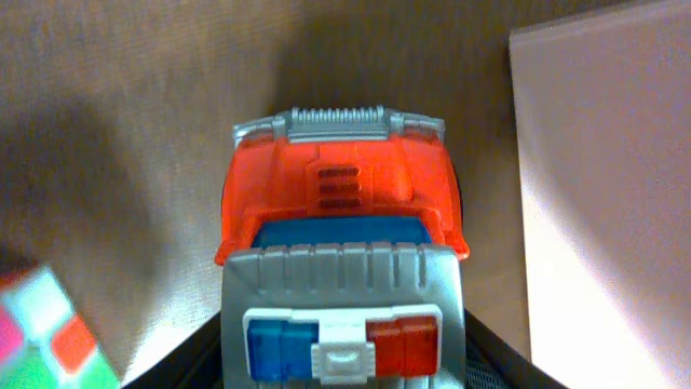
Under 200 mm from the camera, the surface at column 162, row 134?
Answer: Yep
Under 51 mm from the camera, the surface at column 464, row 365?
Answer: Nope
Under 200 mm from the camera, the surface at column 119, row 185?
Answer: Yep
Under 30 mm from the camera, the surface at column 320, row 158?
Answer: Nope
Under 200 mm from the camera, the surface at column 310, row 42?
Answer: Yep
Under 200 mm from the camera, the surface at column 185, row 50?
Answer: Yep
